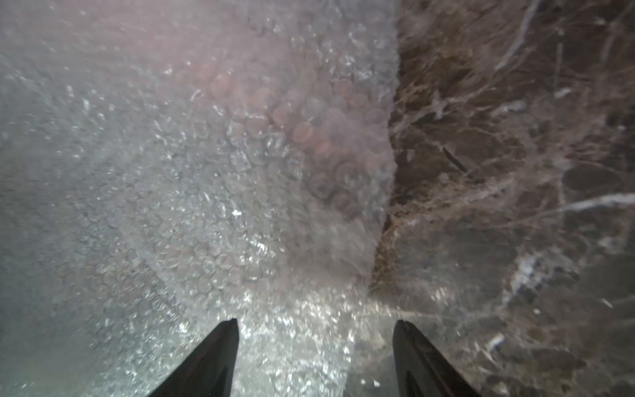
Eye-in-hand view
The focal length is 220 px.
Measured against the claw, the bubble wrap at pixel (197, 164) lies left.
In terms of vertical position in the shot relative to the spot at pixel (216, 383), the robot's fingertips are further up.
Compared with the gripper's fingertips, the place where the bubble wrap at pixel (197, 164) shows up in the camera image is higher.
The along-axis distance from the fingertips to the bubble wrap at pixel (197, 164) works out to 7.5 cm.
